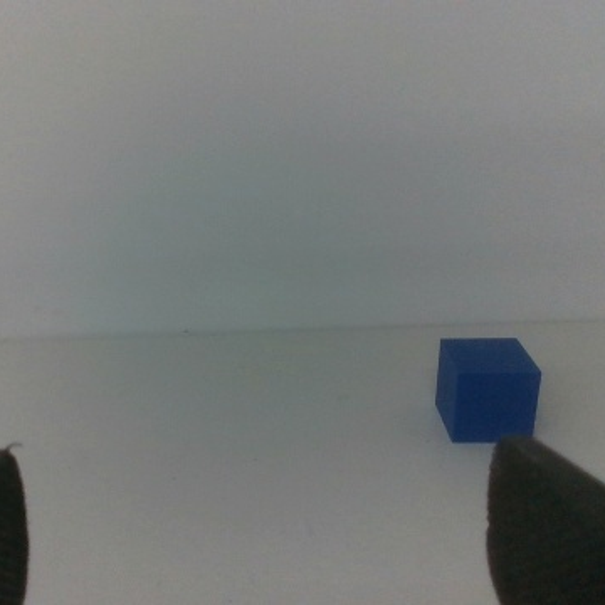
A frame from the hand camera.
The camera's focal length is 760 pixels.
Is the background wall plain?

Yes, it is plain.

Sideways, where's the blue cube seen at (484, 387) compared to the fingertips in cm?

right by 15.0 cm

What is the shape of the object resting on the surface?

The object is shaped like a cube.

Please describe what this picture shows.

The picture shows a blue cube resting on a plain, light-coloured surface before a pale wall, with dark gripper fingers visible at the lower left and right edges.

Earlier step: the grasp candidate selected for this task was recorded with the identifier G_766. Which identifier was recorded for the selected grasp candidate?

G_766

